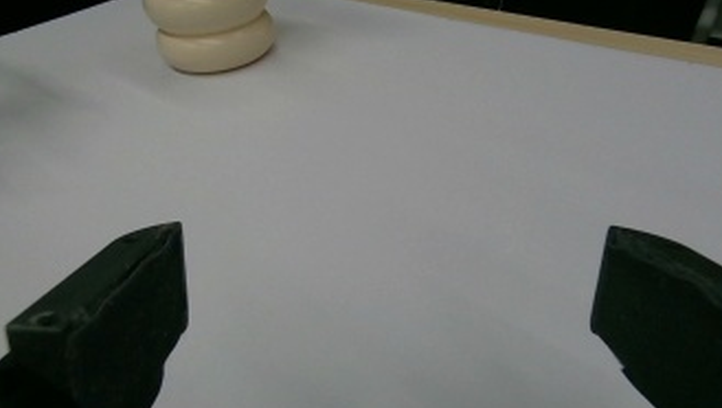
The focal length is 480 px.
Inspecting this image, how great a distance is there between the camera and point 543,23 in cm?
48.7

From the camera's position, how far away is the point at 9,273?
23.0 centimetres

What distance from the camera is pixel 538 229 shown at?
23.4cm

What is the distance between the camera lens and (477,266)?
0.218 meters

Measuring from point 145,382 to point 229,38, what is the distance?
0.354 meters

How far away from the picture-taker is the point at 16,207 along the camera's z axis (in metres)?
0.269

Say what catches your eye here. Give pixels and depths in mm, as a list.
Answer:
- holder [205,9]: 356 mm

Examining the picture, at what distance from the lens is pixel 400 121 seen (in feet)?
1.042

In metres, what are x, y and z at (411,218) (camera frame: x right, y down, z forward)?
(0.026, 0.007, 0.245)

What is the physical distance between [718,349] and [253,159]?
0.851 feet

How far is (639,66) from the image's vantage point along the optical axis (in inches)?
14.17

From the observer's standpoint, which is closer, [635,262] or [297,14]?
[635,262]

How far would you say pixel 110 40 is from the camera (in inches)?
18.51

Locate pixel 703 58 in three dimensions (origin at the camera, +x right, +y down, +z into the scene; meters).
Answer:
(0.284, -0.121, 0.407)

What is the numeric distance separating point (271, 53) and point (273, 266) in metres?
0.255

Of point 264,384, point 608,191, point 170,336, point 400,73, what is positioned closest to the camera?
point 170,336

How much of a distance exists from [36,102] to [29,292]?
22.6 cm

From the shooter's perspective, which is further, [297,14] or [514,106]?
[297,14]
